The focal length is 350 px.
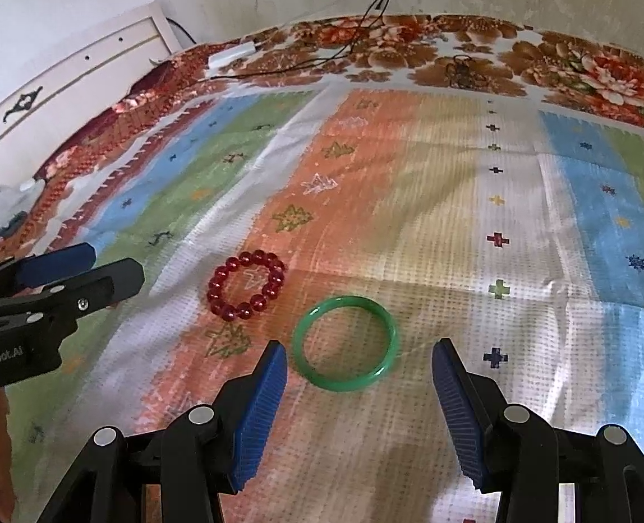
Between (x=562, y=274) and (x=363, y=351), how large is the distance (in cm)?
17.1

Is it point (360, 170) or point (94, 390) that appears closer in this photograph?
point (94, 390)

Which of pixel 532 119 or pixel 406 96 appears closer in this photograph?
pixel 532 119

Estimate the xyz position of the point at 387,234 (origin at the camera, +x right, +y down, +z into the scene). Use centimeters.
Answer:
(5.7, -2.4, 29.6)

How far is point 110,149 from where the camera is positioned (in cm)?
60.5

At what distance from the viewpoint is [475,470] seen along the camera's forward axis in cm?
6.6

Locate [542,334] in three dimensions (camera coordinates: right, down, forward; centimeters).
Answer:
(15.1, 5.1, 19.9)

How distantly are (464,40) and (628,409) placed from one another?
0.800m

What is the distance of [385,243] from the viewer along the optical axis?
0.289m

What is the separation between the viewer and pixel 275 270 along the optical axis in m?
0.288

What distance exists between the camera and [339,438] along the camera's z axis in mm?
188

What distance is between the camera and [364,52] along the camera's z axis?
67.9 cm

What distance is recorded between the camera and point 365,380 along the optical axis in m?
0.207

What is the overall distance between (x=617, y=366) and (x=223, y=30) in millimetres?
1281

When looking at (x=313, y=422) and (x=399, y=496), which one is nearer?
(x=399, y=496)

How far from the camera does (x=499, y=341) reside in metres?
0.205

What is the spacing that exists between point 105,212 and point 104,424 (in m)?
0.330
